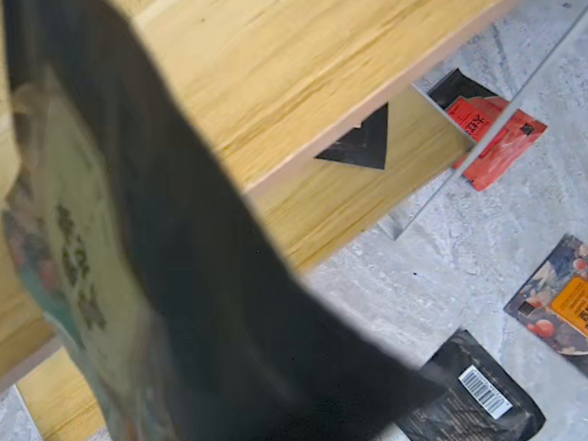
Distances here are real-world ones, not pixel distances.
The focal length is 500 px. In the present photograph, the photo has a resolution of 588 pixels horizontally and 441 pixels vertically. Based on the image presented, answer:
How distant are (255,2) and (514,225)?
1.307ft

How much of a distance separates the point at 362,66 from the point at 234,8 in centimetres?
3.7

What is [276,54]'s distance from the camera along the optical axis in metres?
0.136

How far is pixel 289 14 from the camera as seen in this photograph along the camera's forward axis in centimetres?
14.0

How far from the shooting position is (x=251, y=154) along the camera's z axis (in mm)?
128

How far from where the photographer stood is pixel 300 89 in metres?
0.134

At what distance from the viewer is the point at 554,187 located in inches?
19.84

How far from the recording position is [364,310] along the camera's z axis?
1.499 feet

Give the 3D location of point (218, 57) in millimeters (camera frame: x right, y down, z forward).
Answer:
(-21, -41, 135)

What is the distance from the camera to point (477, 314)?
46.5 cm

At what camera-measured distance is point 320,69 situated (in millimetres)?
136

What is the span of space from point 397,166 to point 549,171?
0.239 m

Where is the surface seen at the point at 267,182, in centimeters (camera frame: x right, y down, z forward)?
(-0.7, -0.9, 12.9)

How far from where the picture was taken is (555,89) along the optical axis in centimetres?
53.2

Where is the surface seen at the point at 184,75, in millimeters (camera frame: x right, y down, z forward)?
(-29, -36, 132)

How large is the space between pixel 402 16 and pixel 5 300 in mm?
122

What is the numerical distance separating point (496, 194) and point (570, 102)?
0.340 ft
